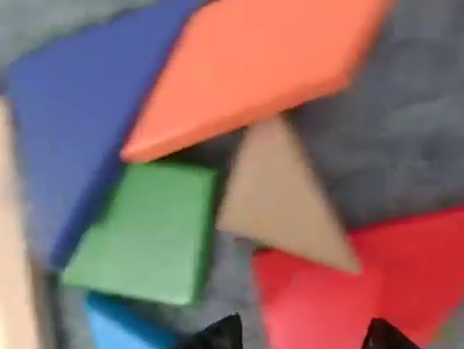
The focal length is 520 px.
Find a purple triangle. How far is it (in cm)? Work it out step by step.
Location: (84, 121)
Edges: (7, 74), (127, 132)
Apparent size = √((127 − 7)² + (132 − 74)²) = 133 px
True size ≈ 3.1 cm
Distance = focal length × true size / apparent size = 520 × 3.1 / 133 = 12.1 cm
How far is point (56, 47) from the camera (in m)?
0.115
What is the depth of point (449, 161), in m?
0.126
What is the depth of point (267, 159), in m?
0.119
